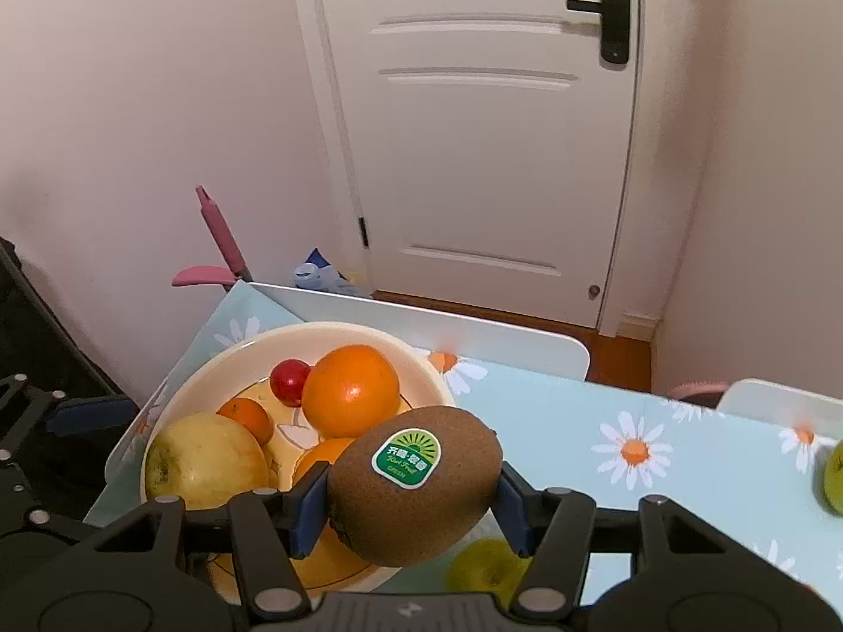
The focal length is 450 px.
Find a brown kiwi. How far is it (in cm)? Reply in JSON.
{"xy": [393, 524], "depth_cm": 11.7}
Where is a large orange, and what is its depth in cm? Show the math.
Position in the image: (349, 391)
Edges: (306, 417), (391, 366)
Size in the image = sqrt((391 - 306)**2 + (417 - 366)**2) = 99 px
True size ~ 5.9 cm
Depth = focal length * true size / size in the image = 450 * 5.9 / 99 = 26.8 cm
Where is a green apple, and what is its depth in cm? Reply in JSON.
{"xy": [486, 565], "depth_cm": 18.4}
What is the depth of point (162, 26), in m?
0.556
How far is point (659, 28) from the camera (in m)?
0.628
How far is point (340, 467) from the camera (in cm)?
12.7
